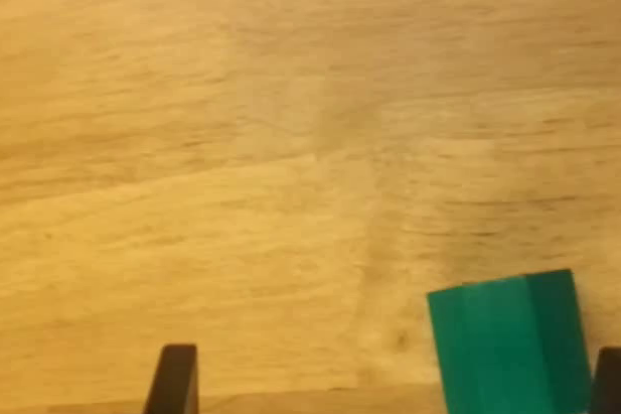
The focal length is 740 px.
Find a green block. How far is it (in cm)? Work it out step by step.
Pixel: (505, 320)
Opposite edges: (439, 365), (582, 340)
Size in pixels = √((582 − 439)² + (365 − 340)²) = 145 px
Actual size ≈ 3.6 cm
Distance from the camera = focal length × actual size ÷ size in pixels = 740 × 3.6 ÷ 145 = 18.4 cm
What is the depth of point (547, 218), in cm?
21.6
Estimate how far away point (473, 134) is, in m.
0.223
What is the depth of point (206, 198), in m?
0.251
